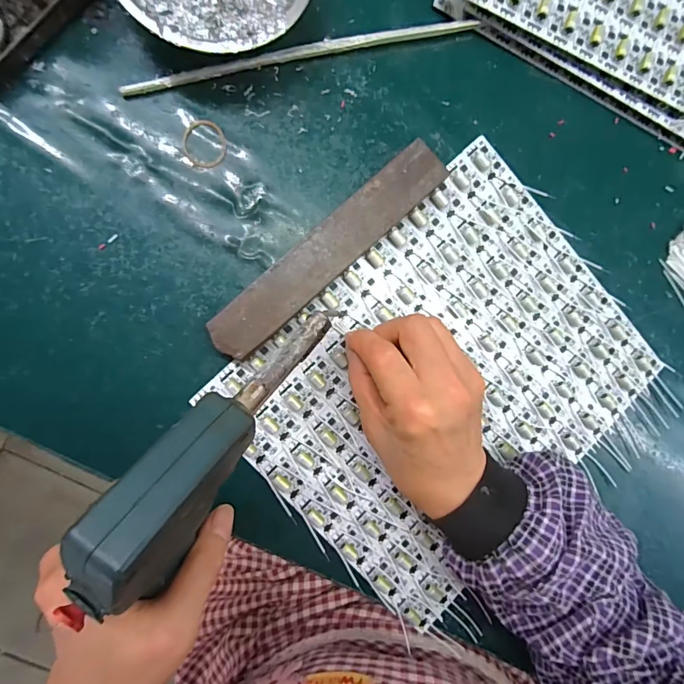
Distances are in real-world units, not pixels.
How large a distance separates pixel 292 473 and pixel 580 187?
1.038 feet

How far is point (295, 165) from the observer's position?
285mm

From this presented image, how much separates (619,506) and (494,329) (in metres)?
0.18

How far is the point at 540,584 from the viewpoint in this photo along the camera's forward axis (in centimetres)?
23.8

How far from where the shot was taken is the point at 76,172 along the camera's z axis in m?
0.26

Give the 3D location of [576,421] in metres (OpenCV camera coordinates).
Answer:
(0.187, 0.063, 0.322)

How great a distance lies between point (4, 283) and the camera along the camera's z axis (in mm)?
256

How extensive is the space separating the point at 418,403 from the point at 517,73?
27.7 cm

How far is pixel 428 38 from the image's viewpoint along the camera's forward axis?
0.30 m

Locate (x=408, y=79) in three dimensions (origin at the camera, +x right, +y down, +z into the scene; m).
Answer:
(0.049, -0.194, 0.300)

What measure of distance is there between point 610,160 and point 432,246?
0.17m

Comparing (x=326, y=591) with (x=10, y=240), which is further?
(x=326, y=591)

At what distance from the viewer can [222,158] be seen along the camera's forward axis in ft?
0.91

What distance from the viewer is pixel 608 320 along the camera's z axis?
0.33 meters

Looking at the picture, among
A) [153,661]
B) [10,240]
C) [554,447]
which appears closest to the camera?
[153,661]

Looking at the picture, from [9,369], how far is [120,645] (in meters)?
0.18

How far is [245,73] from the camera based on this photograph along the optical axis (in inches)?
11.00

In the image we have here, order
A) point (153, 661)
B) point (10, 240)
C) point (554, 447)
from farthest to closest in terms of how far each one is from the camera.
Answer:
point (554, 447) → point (10, 240) → point (153, 661)

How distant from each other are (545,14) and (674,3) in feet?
0.38

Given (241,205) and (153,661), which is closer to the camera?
(153,661)

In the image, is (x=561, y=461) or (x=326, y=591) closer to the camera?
(x=561, y=461)

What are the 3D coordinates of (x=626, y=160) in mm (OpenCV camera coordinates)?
(233, -148, 331)

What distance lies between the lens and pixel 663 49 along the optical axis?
0.31 metres
